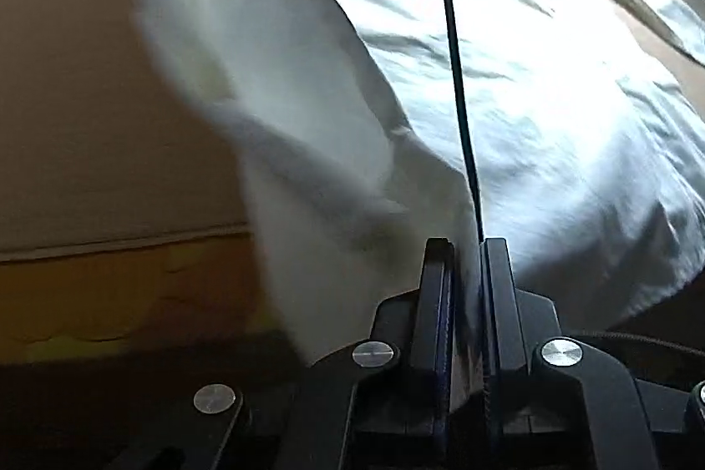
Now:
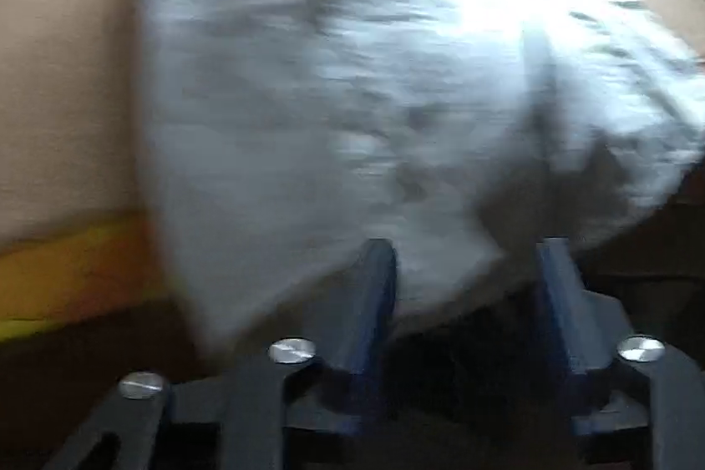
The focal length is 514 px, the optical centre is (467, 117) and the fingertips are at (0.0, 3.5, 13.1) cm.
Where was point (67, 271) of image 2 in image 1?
[143, 290]
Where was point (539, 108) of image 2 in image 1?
[611, 177]
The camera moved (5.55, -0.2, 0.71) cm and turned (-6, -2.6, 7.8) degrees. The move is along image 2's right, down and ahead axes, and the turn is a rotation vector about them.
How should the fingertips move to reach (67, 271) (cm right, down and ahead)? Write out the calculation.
Match in image 1: (143, 290)
Lens distortion: too large to triangulate
Depth by eye ≈ 13.7 cm
Right of the camera ≈ -14.5 cm
Down from the camera ≈ 5.6 cm
From the fingertips = (right, down, depth) - fingertips = (-14.5, 5.6, 13.7) - (0.0, 3.5, 13.1) = (-14.5, 2.1, 0.6) cm
Between the fingers? no
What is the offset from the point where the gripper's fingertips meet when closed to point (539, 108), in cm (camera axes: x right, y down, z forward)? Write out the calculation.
Match in image 1: (611, 177)
Lens distortion: small
With the camera's turn undone = (611, 177) rotated by (6, 2.6, -7.8) degrees = (639, 102)
Disparity in x = 639 - 539 = 100 px
Pixels from centre = 639 - 467 = 172 px
Depth = (focal length · move right - pixels from centre · move ahead) / disparity = (514 · 5.55 - 172 · 0.71) / 100 = (2852.7 - 122.12) / 100 = 2730.58 / 100 = 27.3 cm
Right of the camera = (x - centre x) · depth / focal length = (539 - 467) · 27.3 / 514 = 3.8 cm
Down from the camera = (y - centre y) · depth / focal length = (108 - 117) · 27.3 / 514 = -0.5 cm
From the fingertips = (right, down, depth) - fingertips = (3.8, -0.5, 27.3) - (0.0, 3.5, 13.1) = (3.8, -4.0, 14.2) cm
Between the fingers? no
